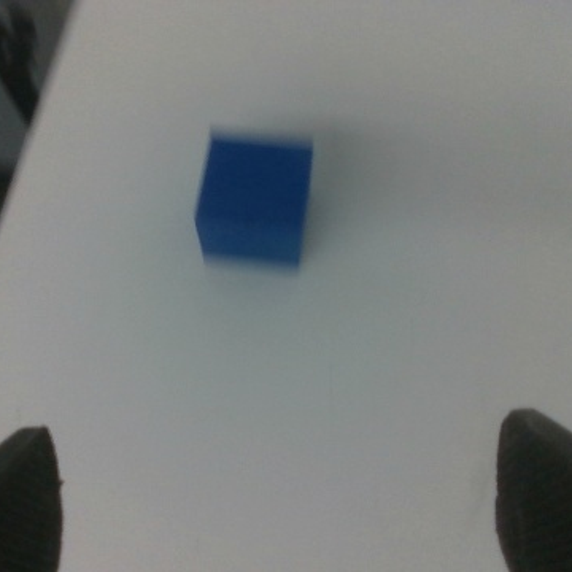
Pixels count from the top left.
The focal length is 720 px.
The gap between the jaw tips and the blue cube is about 21.5 cm.
